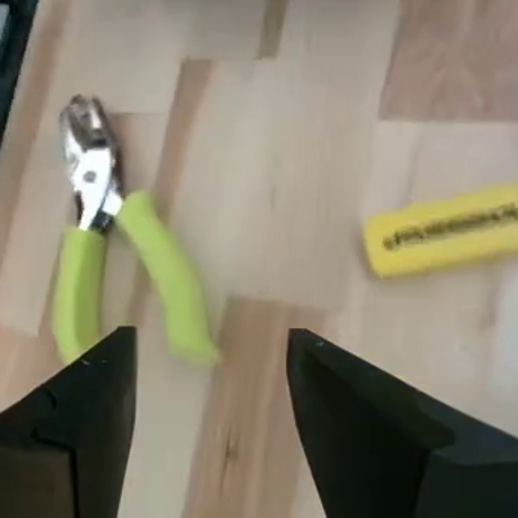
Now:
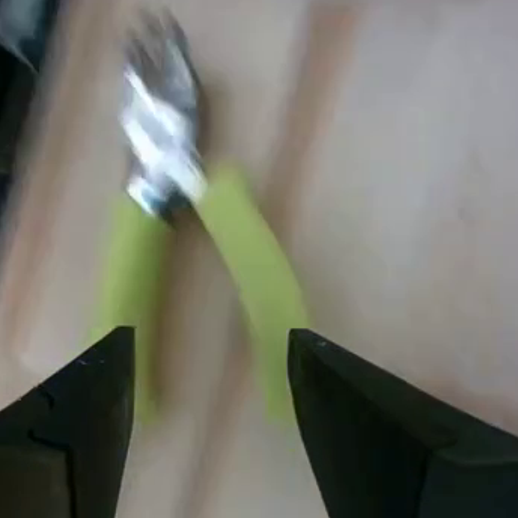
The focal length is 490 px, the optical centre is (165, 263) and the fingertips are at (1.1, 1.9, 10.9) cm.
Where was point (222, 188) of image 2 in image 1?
[133, 206]
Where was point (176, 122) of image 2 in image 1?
[99, 163]
